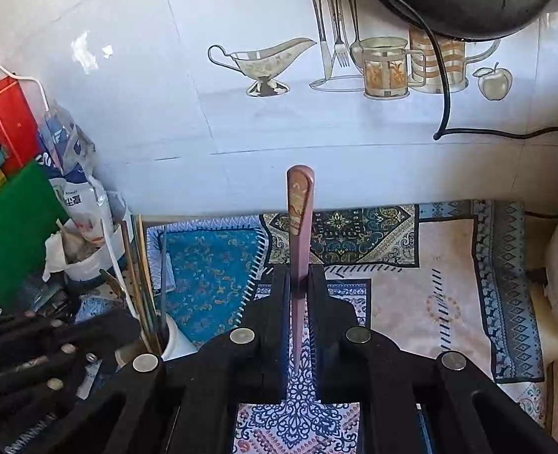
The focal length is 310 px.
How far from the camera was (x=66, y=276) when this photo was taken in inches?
18.15

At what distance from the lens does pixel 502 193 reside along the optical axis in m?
0.370

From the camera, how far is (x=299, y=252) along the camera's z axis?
0.361ft

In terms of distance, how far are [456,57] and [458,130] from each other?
0.093 meters

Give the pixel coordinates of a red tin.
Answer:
(4, 118)

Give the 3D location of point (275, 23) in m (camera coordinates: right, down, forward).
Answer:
(-0.006, -0.226, 0.291)

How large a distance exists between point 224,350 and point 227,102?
1.199 ft

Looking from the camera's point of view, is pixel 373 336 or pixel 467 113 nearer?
pixel 373 336

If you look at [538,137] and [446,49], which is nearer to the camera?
[446,49]

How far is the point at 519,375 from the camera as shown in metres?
0.260

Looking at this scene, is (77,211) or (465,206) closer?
(465,206)

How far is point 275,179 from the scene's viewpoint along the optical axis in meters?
0.456

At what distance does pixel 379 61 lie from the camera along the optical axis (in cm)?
29.5

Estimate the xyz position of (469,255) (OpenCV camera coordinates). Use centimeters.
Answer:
(28.8, 5.0, 40.3)

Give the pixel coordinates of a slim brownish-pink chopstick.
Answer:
(300, 239)

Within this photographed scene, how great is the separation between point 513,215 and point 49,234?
854 millimetres

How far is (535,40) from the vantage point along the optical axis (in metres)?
0.210

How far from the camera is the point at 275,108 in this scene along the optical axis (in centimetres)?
37.2

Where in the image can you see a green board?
(3,244)

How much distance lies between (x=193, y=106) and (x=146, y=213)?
28.8 centimetres
